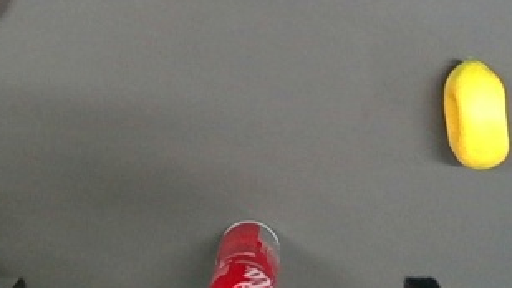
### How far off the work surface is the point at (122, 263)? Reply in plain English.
It's 0.000 m up.

